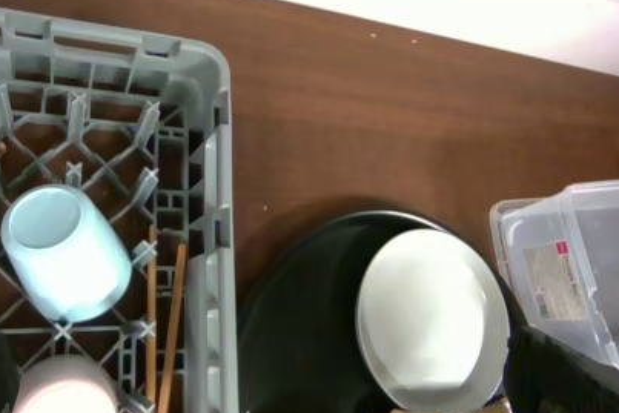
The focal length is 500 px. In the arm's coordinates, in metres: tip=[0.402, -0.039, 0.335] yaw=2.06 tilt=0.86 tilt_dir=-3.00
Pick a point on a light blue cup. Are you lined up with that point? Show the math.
Light blue cup: pixel (63, 244)
Spot straight below the gripper: (107, 355)
Offset right in the image ≈ -0.040 m
Offset up in the image ≈ 0.063 m
Image right, in the arm's axes = (cos(yaw), sin(yaw)) = (cos(2.06), sin(2.06)) = (-0.470, 0.883)
Image up, in the arm's axes = (-sin(yaw), cos(yaw)) = (-0.883, -0.470)
Move = offset right * image right + offset up * image up = -0.040 * (-0.470, 0.883) + 0.063 * (-0.883, -0.470) = (-0.037, -0.065) m
New position = tip + move = (0.402, -0.039) + (-0.037, -0.065) = (0.365, -0.104) m
Distance to move = sqrt((-0.037)^2 + (-0.065)^2) = 0.075 m
Lined up (within 0.02 m)? 0.075 >= 0.02, so no
